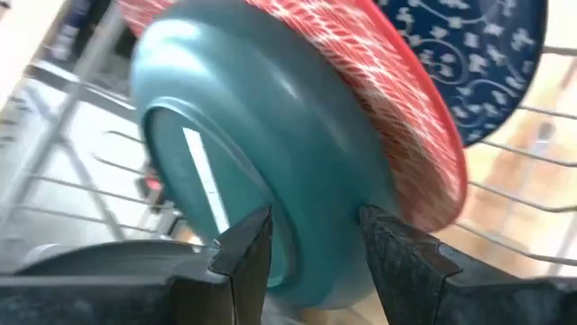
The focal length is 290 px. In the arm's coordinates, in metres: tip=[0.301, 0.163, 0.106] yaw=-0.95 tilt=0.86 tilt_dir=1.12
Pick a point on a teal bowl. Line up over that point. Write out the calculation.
Teal bowl: at (270, 153)
Where the gripper would land: (318, 216)
Error right in the image ≈ -0.007 m
Error up in the image ≈ 0.019 m
Image right, in the arm's axes = (cos(yaw), sin(yaw)) = (cos(-0.95), sin(-0.95)) = (0.582, -0.813)
Image up, in the arm's axes = (-sin(yaw), cos(yaw)) = (0.813, 0.582)
Move = error right * image right + error up * image up = -0.007 * (0.582, -0.813) + 0.019 * (0.813, 0.582) = (0.011, 0.017) m
New position = tip + move = (0.301, 0.163) + (0.011, 0.017) = (0.312, 0.180) m
Length of the move = sqrt(0.011^2 + 0.017^2) = 0.02025 m
Lined up already (within 0.02 m)? 0.02025 >= 0.02, so no
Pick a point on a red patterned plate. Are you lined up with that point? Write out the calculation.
Red patterned plate: at (397, 117)
Where the gripper would land: (318, 216)
Error right in the image ≈ 0.033 m
Error up in the image ≈ 0.029 m
Image right, in the arm's axes = (cos(yaw), sin(yaw)) = (cos(-0.95), sin(-0.95)) = (0.582, -0.813)
Image up, in the arm's axes = (-sin(yaw), cos(yaw)) = (0.813, 0.582)
Move = error right * image right + error up * image up = 0.033 * (0.582, -0.813) + 0.029 * (0.813, 0.582) = (0.043, -0.010) m
New position = tip + move = (0.301, 0.163) + (0.043, -0.010) = (0.344, 0.153) m
Length of the move = sqrt(0.043^2 + (-0.010)^2) = 0.044 m
Lined up (within 0.02 m)? 0.044 >= 0.02, so no
